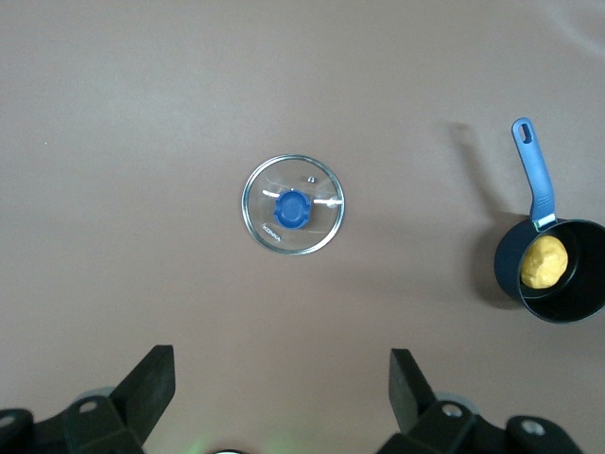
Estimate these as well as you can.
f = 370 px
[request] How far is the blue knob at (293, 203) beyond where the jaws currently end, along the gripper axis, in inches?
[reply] Around 16.4 in to go.
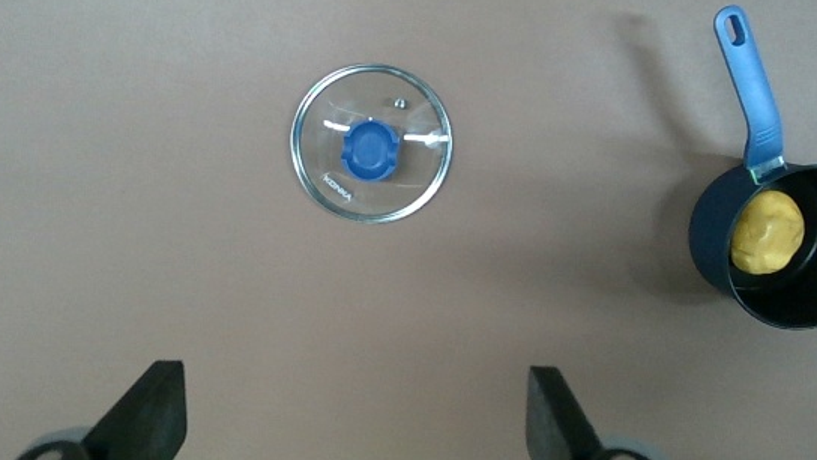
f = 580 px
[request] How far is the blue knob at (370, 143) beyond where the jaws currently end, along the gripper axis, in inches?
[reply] Around 16.5 in to go.
